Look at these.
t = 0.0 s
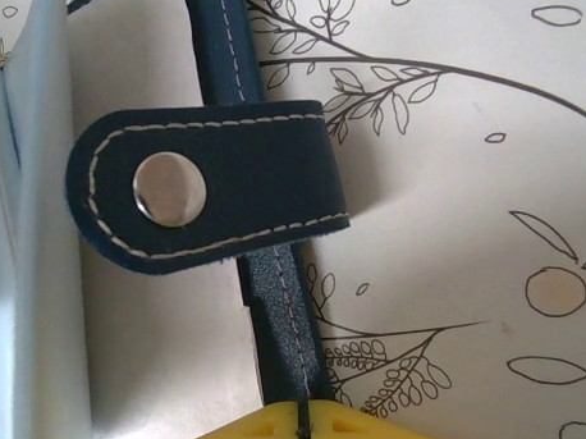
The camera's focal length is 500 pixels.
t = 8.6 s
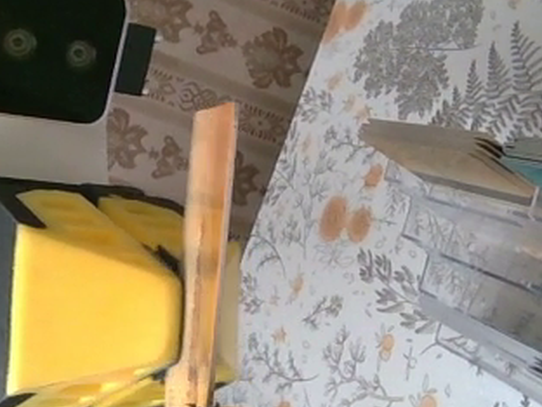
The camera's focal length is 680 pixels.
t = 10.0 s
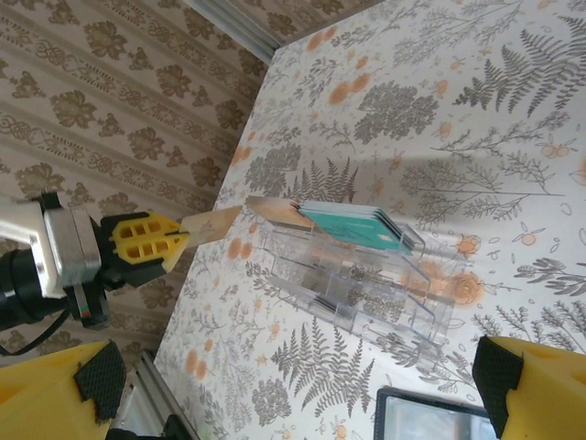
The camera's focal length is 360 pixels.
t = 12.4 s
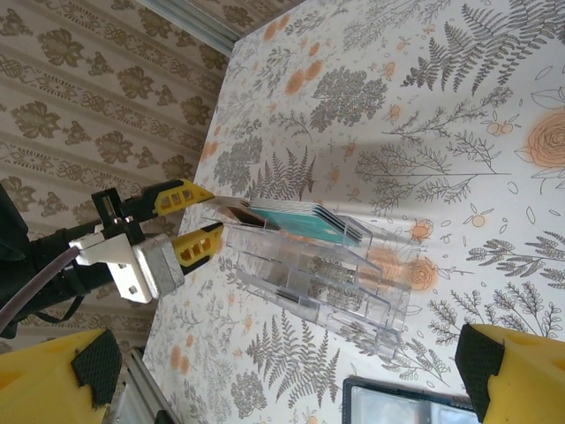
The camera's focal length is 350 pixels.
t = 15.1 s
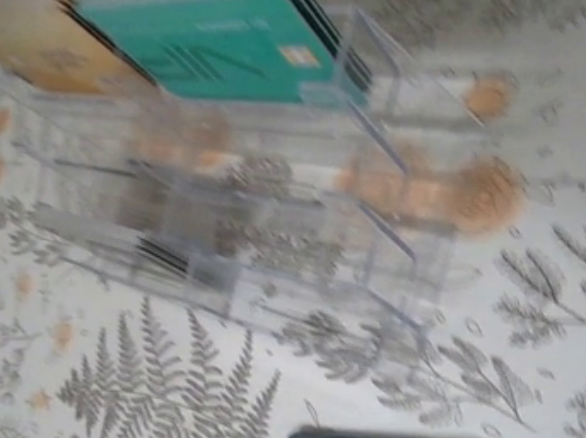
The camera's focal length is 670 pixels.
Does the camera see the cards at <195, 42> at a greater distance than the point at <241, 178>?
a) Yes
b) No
b
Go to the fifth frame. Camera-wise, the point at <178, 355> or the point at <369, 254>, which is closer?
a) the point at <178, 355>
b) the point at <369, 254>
b
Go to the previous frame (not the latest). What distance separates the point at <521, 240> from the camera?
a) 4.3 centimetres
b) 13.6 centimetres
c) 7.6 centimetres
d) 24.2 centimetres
d
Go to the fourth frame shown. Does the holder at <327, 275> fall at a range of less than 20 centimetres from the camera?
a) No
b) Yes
a
